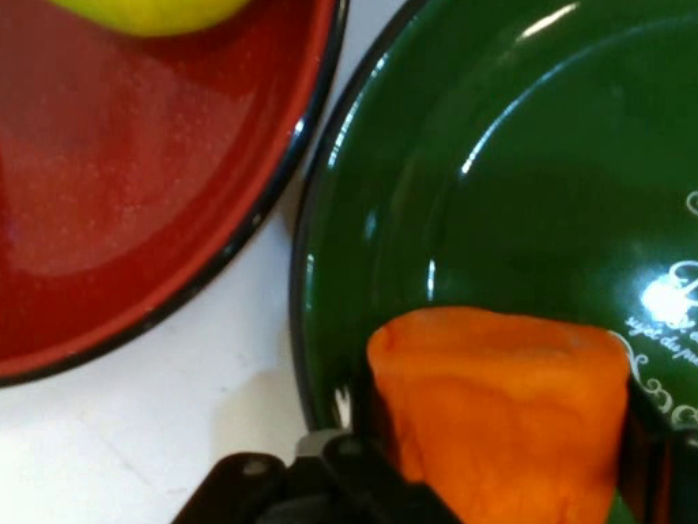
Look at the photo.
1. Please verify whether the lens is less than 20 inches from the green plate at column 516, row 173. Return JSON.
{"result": true}
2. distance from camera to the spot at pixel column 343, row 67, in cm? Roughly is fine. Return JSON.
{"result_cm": 25}
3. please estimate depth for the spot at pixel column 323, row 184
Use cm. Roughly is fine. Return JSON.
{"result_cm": 22}
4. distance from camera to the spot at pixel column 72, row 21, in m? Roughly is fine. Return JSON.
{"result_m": 0.26}
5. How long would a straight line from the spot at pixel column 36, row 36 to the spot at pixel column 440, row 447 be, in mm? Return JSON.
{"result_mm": 185}
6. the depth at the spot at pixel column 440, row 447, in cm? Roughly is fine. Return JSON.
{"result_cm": 18}
